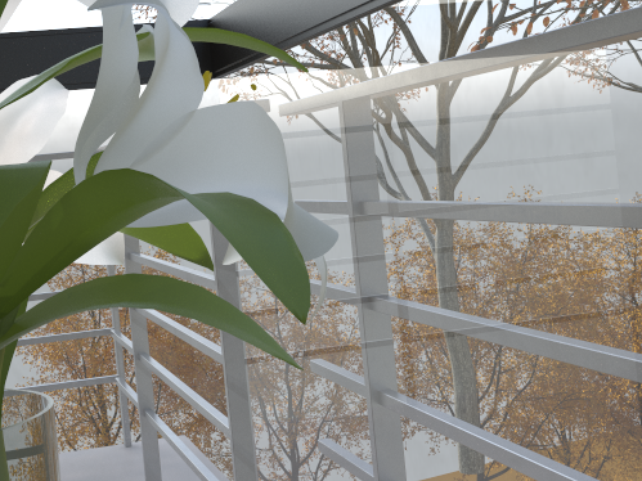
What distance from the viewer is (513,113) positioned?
9.49ft

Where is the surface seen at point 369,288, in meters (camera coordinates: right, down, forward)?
(0.22, 0.22, 5.31)

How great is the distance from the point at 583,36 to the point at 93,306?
4.44 m

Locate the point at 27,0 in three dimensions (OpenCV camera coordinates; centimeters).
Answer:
(-110, -90, 416)

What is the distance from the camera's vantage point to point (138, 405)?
7.04 m

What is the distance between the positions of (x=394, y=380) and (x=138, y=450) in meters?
3.03

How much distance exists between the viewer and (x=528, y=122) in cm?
288

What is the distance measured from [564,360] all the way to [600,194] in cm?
203

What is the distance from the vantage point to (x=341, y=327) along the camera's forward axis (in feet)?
11.0

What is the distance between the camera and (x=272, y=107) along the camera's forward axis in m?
3.53

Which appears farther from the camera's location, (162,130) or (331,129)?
(331,129)

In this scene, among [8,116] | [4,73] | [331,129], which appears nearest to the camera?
[8,116]

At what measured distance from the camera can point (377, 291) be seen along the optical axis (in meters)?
5.31

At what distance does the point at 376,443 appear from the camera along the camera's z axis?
5.15 meters

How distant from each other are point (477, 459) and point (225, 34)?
2046 centimetres

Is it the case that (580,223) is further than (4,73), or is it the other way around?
(580,223)

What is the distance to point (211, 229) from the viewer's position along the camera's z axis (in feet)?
22.1

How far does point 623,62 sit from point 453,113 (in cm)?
46

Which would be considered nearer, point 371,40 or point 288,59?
point 288,59

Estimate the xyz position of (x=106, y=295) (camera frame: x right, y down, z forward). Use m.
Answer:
(-0.10, 0.03, 0.53)

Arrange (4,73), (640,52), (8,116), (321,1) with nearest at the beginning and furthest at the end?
(8,116)
(321,1)
(4,73)
(640,52)

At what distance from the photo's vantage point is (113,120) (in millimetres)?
560

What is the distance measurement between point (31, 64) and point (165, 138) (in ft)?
4.05
